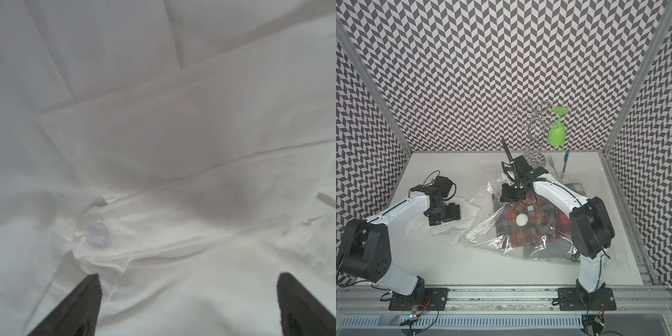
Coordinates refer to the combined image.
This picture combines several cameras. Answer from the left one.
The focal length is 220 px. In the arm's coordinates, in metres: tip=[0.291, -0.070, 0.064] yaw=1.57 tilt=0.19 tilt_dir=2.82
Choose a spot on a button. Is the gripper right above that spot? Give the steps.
Button: at (97, 233)
Where the gripper would land: (160, 222)
Error right in the picture ≈ -0.037 m
Error up in the picture ≈ -0.006 m
Picture right, in the arm's axes = (cos(yaw), sin(yaw)) = (cos(1.57), sin(1.57)) = (0.001, 1.000)
Picture up, in the arm's axes = (-sin(yaw), cos(yaw)) = (-1.000, 0.001)
Move = error right * picture right + error up * picture up = -0.037 * (0.001, 1.000) + (-0.006) * (-1.000, 0.001) = (0.006, -0.037) m
Target = tip + move = (0.291, -0.070) + (0.006, -0.037) = (0.297, -0.107) m
Length of the move = sqrt(0.006^2 + (-0.037)^2) = 0.037 m
Lined up (within 0.02 m)? 0.037 >= 0.02, so no
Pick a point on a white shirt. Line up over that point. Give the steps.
White shirt: at (184, 148)
Where the gripper would land: (160, 222)
Error right in the picture ≈ 0.013 m
Error up in the picture ≈ 0.041 m
Picture right, in the arm's axes = (cos(yaw), sin(yaw)) = (cos(1.57), sin(1.57)) = (0.001, 1.000)
Picture up, in the arm's axes = (-sin(yaw), cos(yaw)) = (-1.000, 0.001)
Move = error right * picture right + error up * picture up = 0.013 * (0.001, 1.000) + 0.041 * (-1.000, 0.001) = (-0.041, 0.013) m
Target = tip + move = (0.291, -0.070) + (-0.041, 0.013) = (0.250, -0.057) m
Length of the move = sqrt((-0.041)^2 + 0.013^2) = 0.043 m
Lined up already (within 0.02 m)? 0.043 >= 0.02, so no
